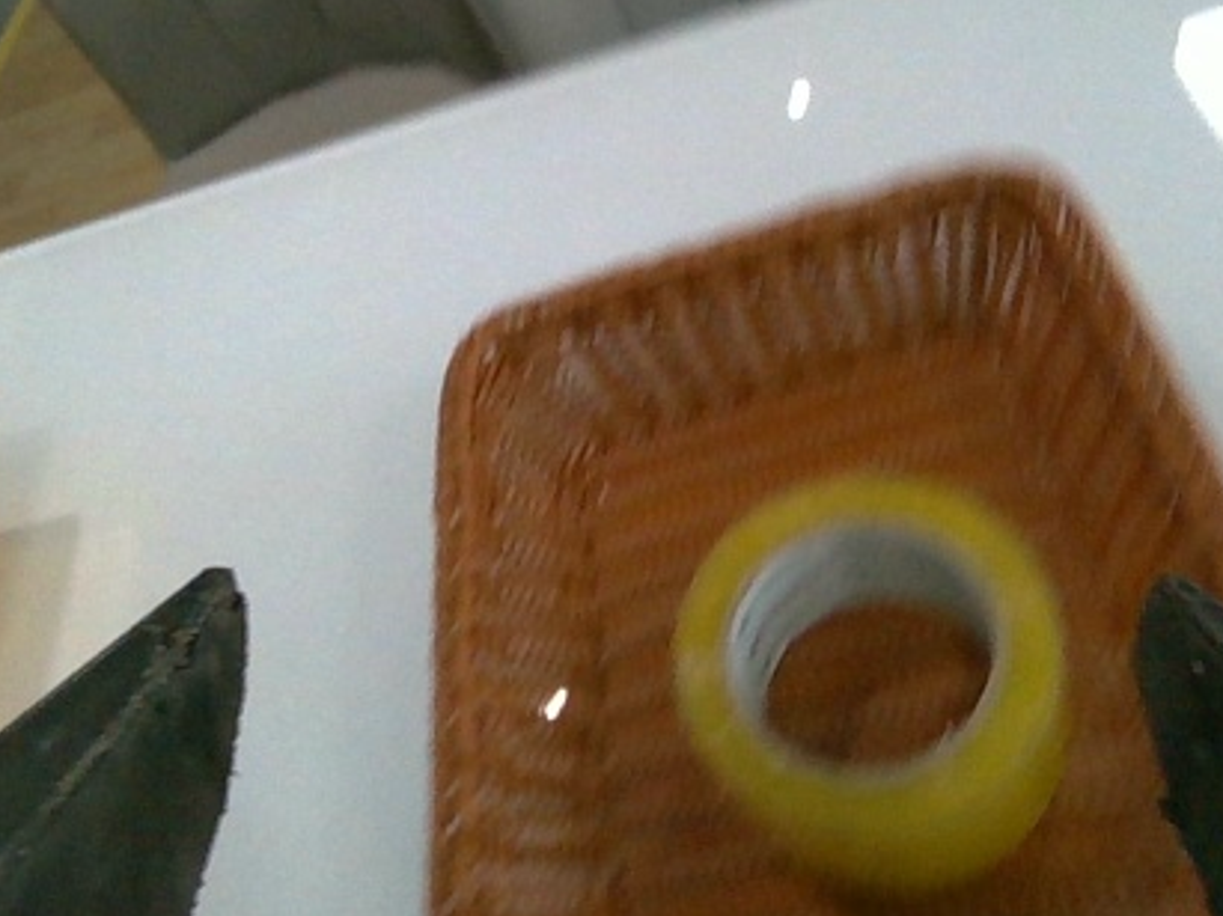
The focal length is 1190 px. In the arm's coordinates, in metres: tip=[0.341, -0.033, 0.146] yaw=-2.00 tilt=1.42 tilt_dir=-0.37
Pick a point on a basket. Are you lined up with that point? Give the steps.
Basket: at (537, 599)
Spot straight below the gripper: below the picture
Offset right in the picture: about -0.116 m
Offset up in the picture: about 0.208 m
Picture right, in the arm's axes = (cos(yaw), sin(yaw)) = (cos(-2.00), sin(-2.00)) = (-0.416, -0.909)
Picture up, in the arm's axes = (-sin(yaw), cos(yaw)) = (0.909, -0.416)
Move = offset right * picture right + offset up * picture up = -0.116 * (-0.416, -0.909) + 0.208 * (0.909, -0.416) = (0.237, 0.019) m
Target = tip + move = (0.341, -0.033) + (0.237, 0.019) = (0.578, -0.014) m
Length of the move = sqrt(0.237^2 + 0.019^2) = 0.238 m
Lined up (within 0.02 m)? 0.238 >= 0.02, so no
